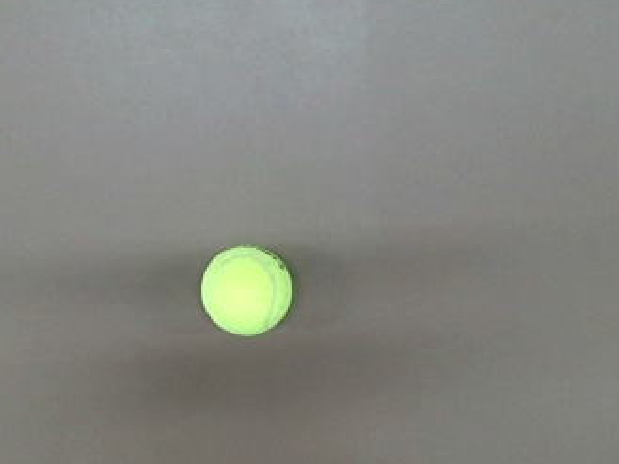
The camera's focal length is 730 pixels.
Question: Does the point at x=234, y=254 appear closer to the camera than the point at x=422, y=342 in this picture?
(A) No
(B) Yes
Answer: B

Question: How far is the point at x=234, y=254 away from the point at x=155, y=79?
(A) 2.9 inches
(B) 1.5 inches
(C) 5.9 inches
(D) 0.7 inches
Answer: C

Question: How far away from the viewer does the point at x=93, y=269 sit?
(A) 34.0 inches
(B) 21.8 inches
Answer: B

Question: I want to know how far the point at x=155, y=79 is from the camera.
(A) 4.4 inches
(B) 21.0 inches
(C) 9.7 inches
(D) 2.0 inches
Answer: B

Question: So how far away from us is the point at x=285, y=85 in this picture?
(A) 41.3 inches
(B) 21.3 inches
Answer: B

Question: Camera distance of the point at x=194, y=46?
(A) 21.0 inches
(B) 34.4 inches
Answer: A

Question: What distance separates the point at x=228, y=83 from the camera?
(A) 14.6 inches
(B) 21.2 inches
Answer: B

